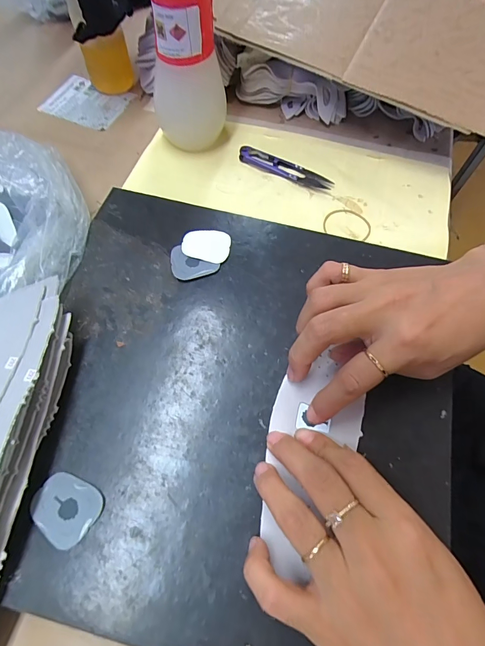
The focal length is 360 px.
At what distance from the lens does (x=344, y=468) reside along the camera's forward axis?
19.5 cm

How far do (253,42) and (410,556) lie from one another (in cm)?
42.3

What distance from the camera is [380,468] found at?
0.227 m

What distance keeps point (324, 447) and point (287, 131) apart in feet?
1.110

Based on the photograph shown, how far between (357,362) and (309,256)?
0.388ft

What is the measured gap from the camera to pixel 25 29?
1.476ft

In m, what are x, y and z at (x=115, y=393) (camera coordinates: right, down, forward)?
(-0.087, 0.048, 0.243)

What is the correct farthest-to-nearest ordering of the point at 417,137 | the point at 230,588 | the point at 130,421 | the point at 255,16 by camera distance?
1. the point at 417,137
2. the point at 255,16
3. the point at 130,421
4. the point at 230,588

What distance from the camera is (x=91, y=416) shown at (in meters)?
0.235

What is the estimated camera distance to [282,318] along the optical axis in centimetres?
27.1

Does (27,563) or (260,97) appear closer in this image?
(27,563)

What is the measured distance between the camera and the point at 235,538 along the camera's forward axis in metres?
0.209

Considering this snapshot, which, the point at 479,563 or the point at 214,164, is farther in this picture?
the point at 214,164

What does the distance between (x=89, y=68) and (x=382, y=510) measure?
0.503 meters

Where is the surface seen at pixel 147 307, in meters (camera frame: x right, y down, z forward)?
(-0.073, -0.012, 0.271)

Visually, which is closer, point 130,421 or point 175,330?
point 130,421

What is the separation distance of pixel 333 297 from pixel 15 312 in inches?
7.88

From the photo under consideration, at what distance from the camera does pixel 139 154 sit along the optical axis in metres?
0.378

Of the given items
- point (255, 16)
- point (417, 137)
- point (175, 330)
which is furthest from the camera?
point (417, 137)

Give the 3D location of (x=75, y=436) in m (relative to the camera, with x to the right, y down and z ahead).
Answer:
(-0.108, 0.074, 0.230)

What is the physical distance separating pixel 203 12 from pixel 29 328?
0.277 meters

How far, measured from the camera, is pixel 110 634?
0.188m

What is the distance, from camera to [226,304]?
27.5 cm
